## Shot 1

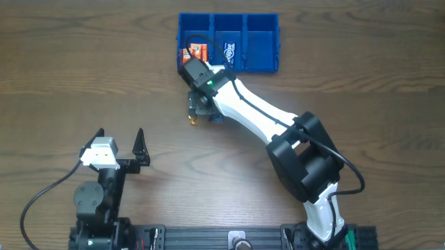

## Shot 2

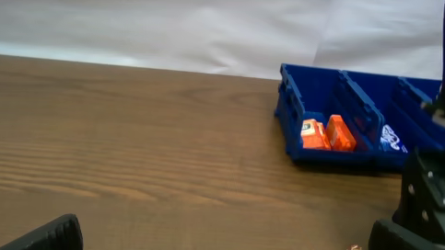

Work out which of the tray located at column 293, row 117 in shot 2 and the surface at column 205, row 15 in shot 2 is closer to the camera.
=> the tray located at column 293, row 117 in shot 2
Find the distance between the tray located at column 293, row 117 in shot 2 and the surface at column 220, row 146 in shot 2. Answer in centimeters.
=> 10.7 centimeters
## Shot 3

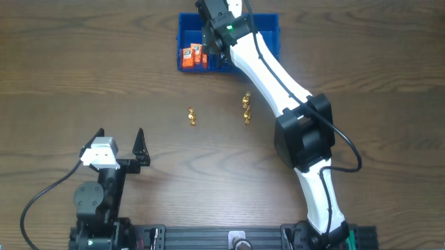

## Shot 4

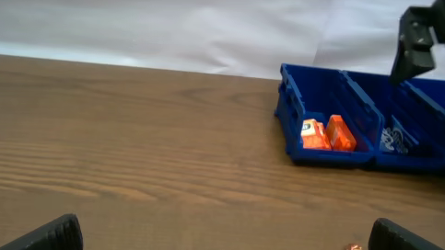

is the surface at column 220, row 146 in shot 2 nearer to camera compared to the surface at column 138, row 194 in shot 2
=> no
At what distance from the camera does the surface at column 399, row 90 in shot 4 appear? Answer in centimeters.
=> 46.9 centimeters
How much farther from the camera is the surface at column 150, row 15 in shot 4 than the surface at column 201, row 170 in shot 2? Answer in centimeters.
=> 18.9 centimeters
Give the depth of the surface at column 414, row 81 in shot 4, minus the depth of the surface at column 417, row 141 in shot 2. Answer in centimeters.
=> 6.7 centimeters
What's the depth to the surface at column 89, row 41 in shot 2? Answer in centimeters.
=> 58.4 centimeters
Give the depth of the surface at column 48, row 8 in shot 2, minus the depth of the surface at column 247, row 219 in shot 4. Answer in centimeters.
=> 23.6 centimeters
